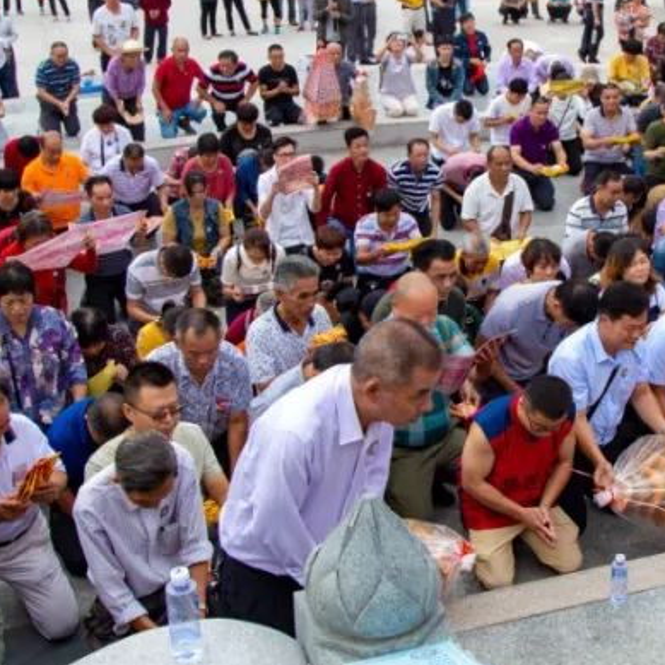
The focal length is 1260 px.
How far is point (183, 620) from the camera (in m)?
4.125
